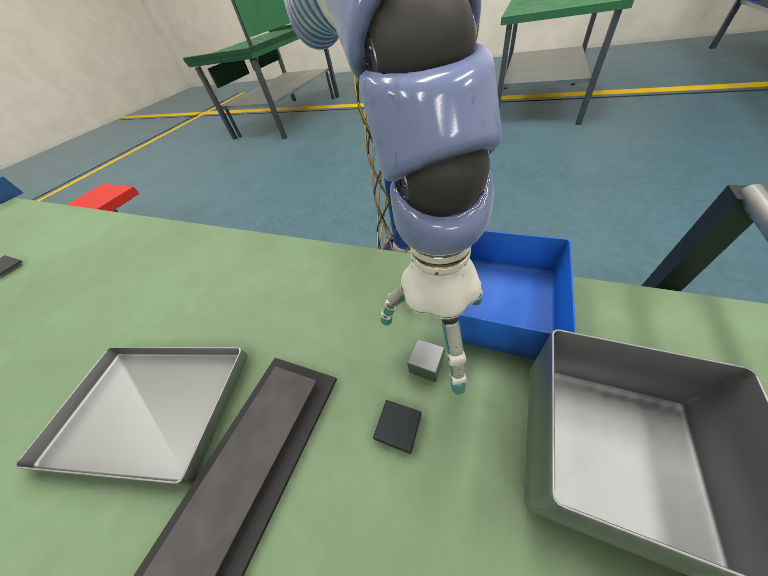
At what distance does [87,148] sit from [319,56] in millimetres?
4552

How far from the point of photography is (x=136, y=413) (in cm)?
50.7

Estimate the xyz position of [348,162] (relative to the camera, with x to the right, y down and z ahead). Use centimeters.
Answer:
(-37.1, -131.1, 285.7)

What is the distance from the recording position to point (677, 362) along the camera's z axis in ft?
1.09

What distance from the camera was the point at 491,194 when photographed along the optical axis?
217 mm

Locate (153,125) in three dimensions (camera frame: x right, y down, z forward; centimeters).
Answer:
(-430.8, -303.7, 511.1)

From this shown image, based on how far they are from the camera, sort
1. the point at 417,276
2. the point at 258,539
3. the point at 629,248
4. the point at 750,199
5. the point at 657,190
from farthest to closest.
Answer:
the point at 657,190, the point at 629,248, the point at 750,199, the point at 258,539, the point at 417,276

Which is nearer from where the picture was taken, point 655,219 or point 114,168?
point 655,219

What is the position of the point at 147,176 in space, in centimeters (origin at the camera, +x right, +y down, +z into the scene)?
(-298.8, -140.9, 345.5)

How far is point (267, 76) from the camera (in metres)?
6.27

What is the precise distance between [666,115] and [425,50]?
376.4cm

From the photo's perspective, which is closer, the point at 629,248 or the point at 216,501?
the point at 216,501

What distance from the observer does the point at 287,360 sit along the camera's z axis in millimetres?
536

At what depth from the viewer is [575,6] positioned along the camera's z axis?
209.8 cm

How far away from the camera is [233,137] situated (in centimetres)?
386.4

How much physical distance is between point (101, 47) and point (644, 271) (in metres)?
9.49

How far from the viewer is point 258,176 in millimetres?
2963

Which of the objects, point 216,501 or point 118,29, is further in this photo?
point 118,29

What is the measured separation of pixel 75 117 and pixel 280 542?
338.45 inches

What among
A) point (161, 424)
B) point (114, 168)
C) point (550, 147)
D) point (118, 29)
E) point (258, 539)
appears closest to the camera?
point (258, 539)

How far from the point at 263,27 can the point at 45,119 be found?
5.36 m

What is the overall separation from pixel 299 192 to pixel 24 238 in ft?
5.88

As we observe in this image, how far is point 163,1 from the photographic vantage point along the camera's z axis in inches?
230.16
